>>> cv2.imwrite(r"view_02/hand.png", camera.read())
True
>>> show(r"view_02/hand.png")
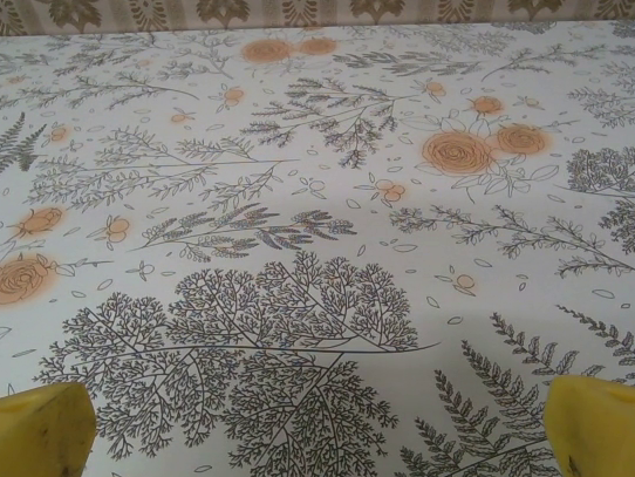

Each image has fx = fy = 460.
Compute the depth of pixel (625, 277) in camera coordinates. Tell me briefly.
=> Somewhere near 8.0 inches.
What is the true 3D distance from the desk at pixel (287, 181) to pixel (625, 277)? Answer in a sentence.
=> My estimate is 6.7 inches.
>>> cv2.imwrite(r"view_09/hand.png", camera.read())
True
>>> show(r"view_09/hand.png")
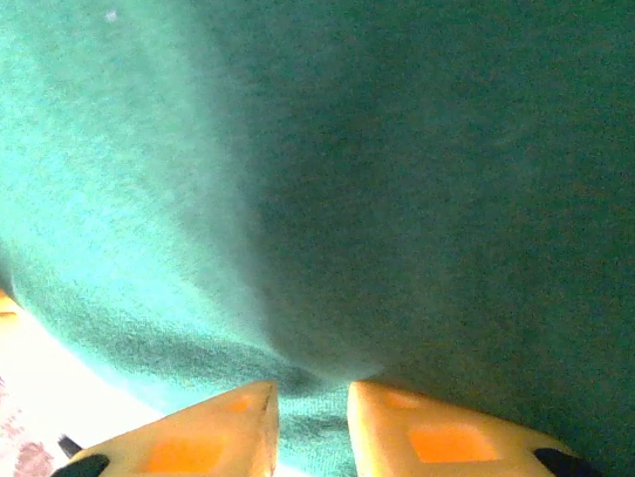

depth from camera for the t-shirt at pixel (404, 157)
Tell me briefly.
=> 2.6 inches or so.
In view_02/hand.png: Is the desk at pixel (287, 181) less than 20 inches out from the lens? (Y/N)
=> Y.
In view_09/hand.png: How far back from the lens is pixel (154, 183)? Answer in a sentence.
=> Its depth is about 3.9 inches.
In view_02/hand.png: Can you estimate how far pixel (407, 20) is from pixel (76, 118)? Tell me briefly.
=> Around 11.6 inches.
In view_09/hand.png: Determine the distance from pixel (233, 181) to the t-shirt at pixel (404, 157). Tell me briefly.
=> Close to 1.3 inches.
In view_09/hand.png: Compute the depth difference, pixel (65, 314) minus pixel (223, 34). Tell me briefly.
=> By about 3.0 inches.
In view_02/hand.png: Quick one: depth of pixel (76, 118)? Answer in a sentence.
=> The depth is 12.0 inches.
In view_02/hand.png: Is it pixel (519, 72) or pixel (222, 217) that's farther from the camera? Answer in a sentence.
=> Pixel (519, 72) is the farther one.
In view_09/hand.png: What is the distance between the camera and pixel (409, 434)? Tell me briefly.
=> Approximately 2.7 inches.
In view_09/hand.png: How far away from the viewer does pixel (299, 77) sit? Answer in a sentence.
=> It's about 2.7 inches away.
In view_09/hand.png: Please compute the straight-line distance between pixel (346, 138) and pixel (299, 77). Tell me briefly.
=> ~0.5 inches
